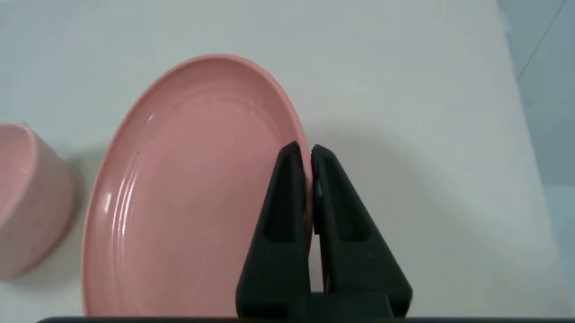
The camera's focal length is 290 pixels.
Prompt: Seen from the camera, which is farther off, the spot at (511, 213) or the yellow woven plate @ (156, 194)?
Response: not in the image

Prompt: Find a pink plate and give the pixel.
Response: (193, 192)

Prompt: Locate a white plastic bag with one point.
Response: not in the image

